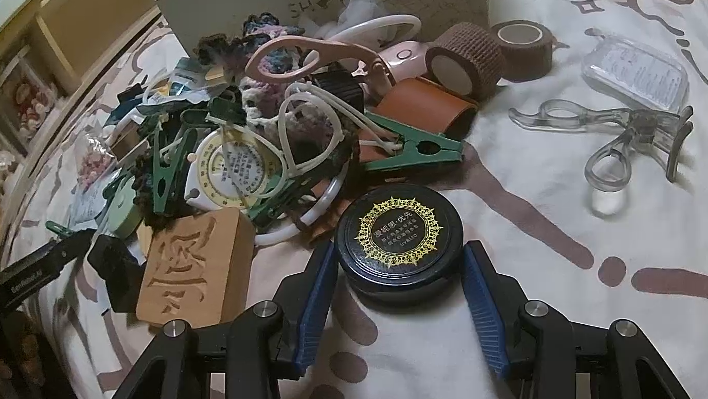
If the carved wooden block at (196, 276) shifted slightly right in the frame, would the horizontal distance between the carved wooden block at (196, 276) and the green clip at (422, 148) shrink?
yes

Is the list [the green clip, the carved wooden block at (196, 276)] already sorted by image x from largest to smallest, with x growing rightward?
yes

Would the carved wooden block at (196, 276) have a bigger row number than the green clip in an image array where row 0 is the top?
yes

